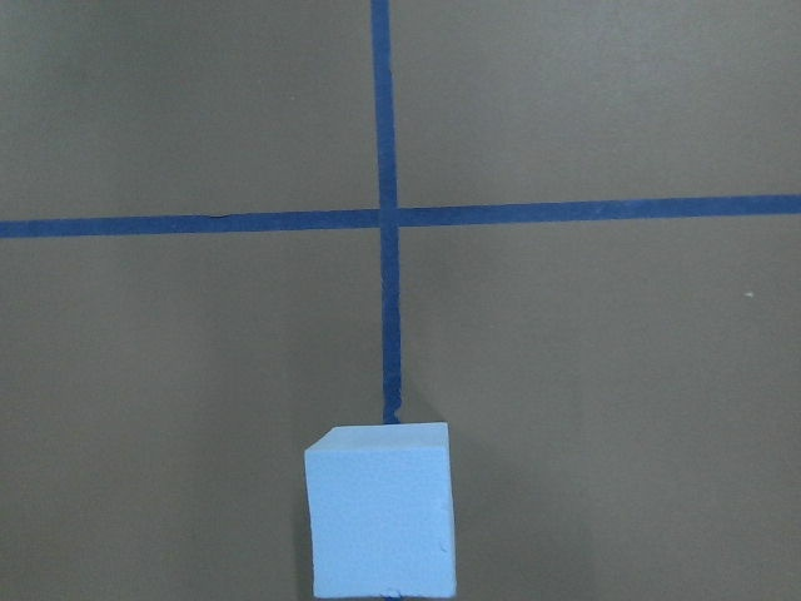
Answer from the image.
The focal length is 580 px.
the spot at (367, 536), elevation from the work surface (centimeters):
6.7
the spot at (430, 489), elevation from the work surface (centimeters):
6.6
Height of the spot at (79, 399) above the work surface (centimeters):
0.0
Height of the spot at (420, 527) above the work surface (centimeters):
6.6
